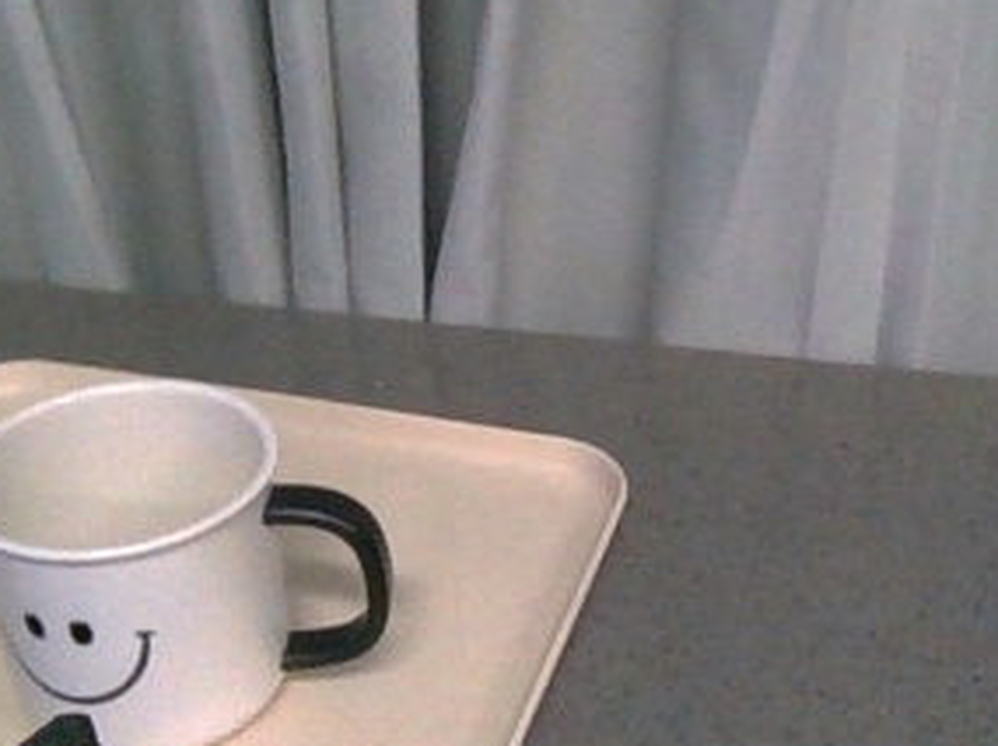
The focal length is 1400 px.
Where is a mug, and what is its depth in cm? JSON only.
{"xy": [120, 506], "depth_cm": 46.3}
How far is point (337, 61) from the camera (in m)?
0.608
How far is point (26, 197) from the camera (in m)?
0.704
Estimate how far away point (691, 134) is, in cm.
59.0
